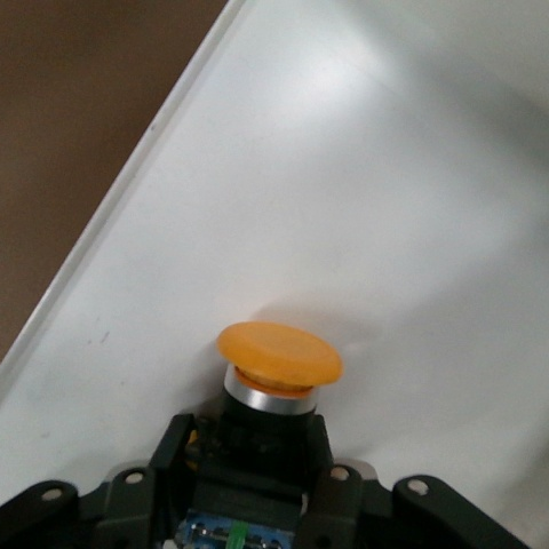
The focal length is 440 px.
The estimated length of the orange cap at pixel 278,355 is 3.8 cm.
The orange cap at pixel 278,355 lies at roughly 13.1 cm from the camera.
